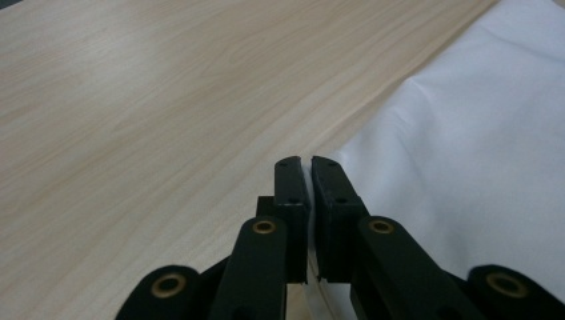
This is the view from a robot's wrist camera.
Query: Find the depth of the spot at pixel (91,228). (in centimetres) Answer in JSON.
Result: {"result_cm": 17.3}
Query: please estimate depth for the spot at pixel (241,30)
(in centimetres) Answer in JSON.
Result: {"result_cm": 24.1}
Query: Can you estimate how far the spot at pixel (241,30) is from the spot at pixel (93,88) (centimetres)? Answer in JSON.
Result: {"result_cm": 12.4}
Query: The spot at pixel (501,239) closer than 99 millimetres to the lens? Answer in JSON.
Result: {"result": false}
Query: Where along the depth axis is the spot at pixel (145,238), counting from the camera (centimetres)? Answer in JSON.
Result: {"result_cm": 17.2}
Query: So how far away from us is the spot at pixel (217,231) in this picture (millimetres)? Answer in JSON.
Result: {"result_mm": 174}
